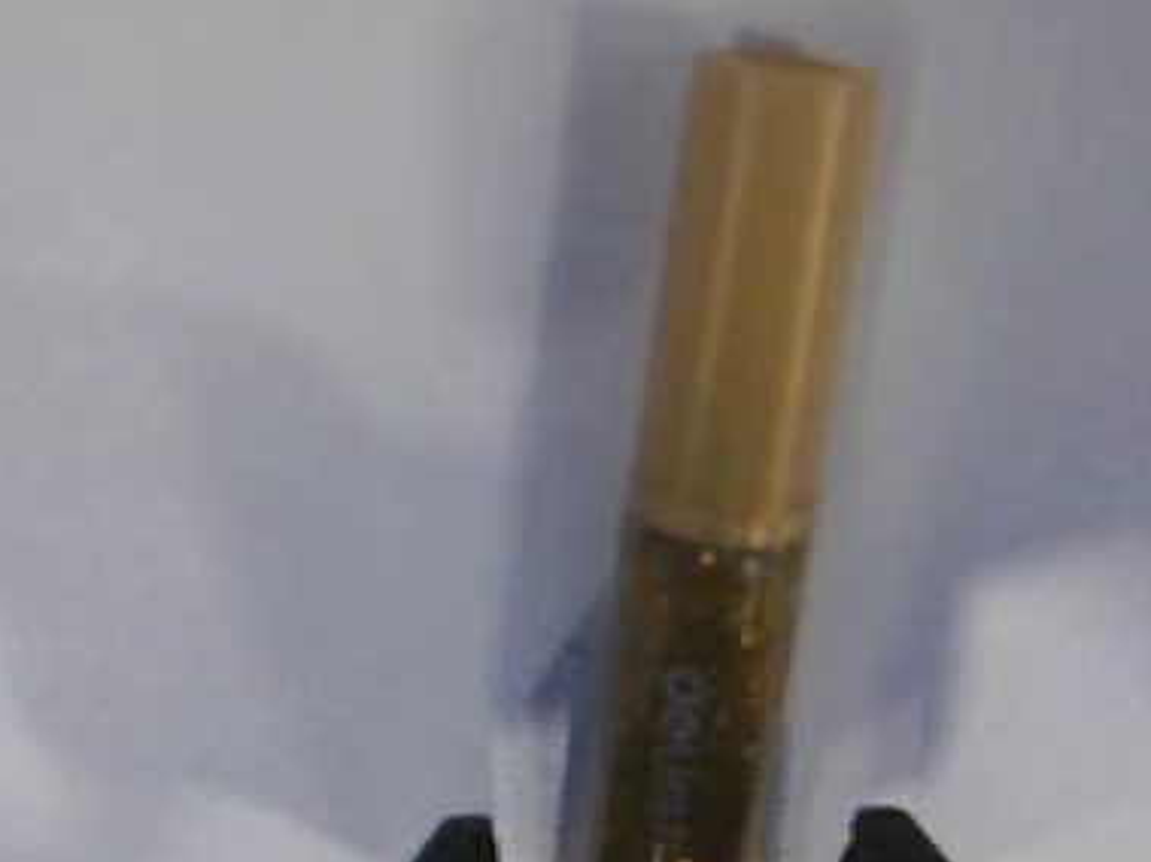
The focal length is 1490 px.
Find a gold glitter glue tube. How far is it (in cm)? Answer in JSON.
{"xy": [778, 122], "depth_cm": 9.9}
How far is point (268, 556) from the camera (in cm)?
12.1
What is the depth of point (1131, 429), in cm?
11.4
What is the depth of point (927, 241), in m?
0.109
